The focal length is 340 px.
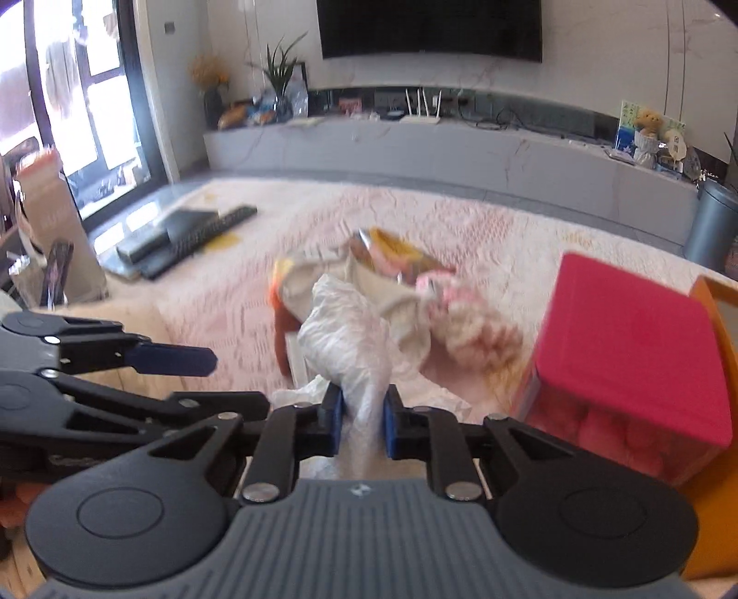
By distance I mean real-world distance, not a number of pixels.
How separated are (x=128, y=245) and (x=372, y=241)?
416 millimetres

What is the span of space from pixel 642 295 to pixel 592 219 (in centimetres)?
154.5

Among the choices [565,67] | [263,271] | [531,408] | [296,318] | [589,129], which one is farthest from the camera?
[589,129]

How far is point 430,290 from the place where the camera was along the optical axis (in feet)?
0.852

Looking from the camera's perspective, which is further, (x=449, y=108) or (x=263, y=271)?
(x=449, y=108)

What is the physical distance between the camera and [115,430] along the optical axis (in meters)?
0.086

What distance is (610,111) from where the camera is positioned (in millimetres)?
1168

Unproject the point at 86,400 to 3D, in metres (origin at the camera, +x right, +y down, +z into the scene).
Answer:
(-0.097, 0.031, 0.088)

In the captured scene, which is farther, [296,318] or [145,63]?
[145,63]

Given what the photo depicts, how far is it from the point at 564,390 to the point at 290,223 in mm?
459

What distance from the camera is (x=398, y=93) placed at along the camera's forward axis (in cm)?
165.0

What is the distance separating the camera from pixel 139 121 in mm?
1912

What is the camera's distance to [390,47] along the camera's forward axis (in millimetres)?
1411

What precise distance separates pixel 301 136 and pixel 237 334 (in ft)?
6.140

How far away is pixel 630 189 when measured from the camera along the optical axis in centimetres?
117.3

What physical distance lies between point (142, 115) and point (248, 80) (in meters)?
0.877

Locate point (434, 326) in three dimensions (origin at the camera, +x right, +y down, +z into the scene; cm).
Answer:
(4.9, 1.1, 24.3)

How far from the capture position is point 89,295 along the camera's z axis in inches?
15.55

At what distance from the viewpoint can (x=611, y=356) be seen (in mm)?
128

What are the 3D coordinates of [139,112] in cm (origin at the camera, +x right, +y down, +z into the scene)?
(-171.0, -151.0, 187.3)

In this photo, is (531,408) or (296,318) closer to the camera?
(531,408)

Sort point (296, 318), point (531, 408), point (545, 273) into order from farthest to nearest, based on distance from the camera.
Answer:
point (545, 273) > point (296, 318) > point (531, 408)

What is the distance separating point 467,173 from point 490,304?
4.768 feet
